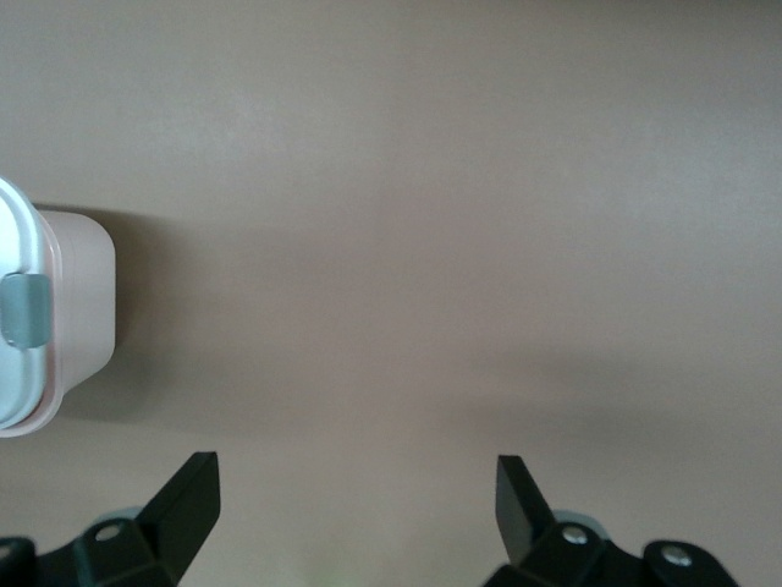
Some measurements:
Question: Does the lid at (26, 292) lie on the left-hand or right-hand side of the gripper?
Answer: Confirmed: left.

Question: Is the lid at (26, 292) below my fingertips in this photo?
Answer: No.

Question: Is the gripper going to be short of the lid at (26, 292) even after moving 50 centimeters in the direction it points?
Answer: No.

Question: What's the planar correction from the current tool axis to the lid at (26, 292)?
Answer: Shift 30.4 centimeters to the left and 3.4 centimeters up.

